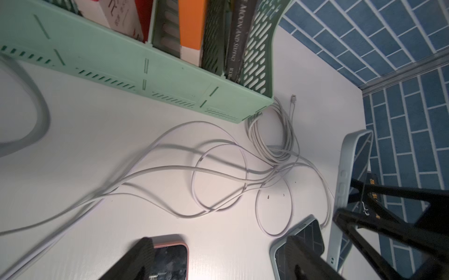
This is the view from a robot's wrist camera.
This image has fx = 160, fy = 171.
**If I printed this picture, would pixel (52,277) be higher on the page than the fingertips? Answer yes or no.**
No.

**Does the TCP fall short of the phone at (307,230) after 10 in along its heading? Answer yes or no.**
no

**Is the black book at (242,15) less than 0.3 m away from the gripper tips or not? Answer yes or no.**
yes

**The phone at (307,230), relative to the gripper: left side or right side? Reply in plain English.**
Compared with the jaws, the phone at (307,230) is off to the right.

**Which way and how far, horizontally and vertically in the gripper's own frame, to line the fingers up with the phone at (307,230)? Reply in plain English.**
The in-plane displacement from the gripper axis to the phone at (307,230) amounts to 7.2 in right and 7.9 in down.

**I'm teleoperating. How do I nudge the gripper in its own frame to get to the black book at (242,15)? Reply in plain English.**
Using the gripper's own axes, the move from the fingertips to the black book at (242,15) is 0.6 in right, 4.6 in up and 3.0 in forward.

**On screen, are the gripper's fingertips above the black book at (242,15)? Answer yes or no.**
No.

